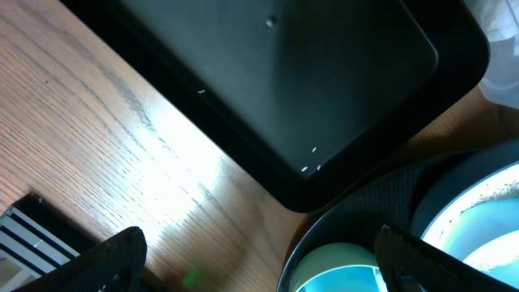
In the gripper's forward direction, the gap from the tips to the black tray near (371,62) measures 16 cm.
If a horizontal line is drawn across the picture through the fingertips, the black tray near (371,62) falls above it.
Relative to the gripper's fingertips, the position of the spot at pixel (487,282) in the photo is lower.
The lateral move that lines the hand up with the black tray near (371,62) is 9 cm to the right.
